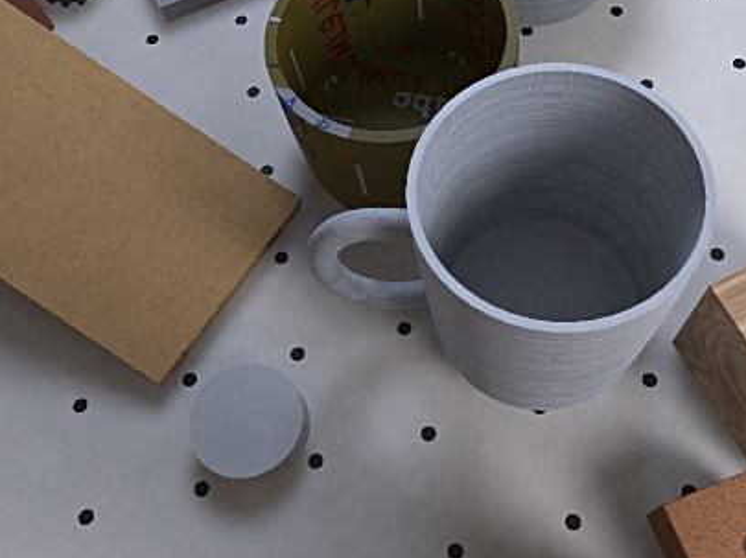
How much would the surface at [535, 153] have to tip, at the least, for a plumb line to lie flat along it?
2 degrees

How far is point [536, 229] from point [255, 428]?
13.4 cm

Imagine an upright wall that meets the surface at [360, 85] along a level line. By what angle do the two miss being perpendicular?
0 degrees

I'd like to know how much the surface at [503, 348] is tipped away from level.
89 degrees

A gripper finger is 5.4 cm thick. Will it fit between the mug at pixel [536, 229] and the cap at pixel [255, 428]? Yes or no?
no

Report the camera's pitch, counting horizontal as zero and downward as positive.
65 degrees

